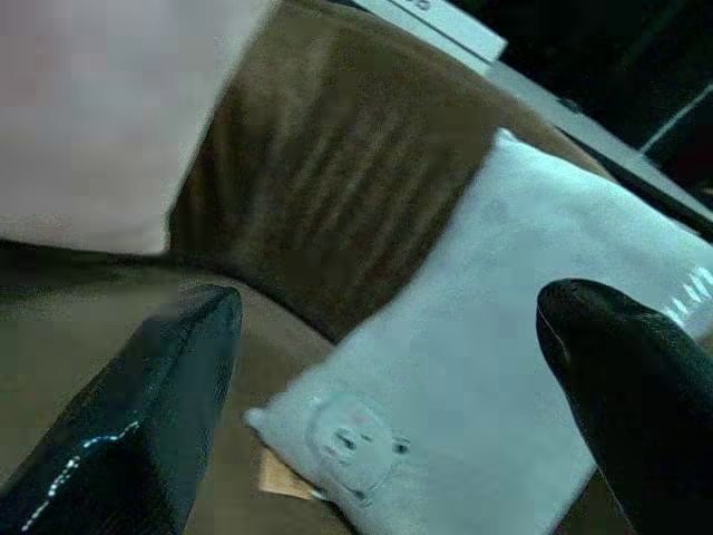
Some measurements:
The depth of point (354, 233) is 57.0 centimeters.
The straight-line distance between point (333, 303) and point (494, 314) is 25.4 centimeters.
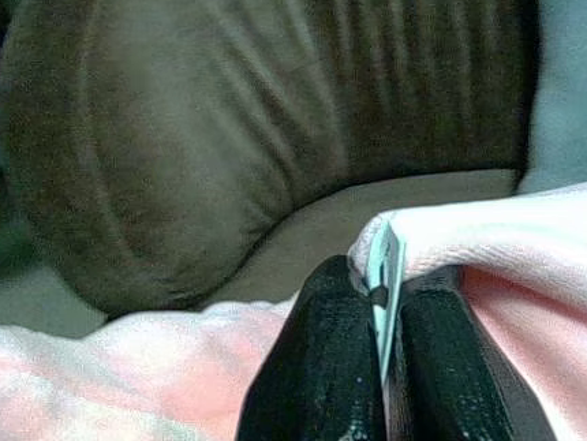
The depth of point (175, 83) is 50.0 centimeters.
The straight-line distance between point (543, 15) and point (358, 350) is 52.8 centimeters.
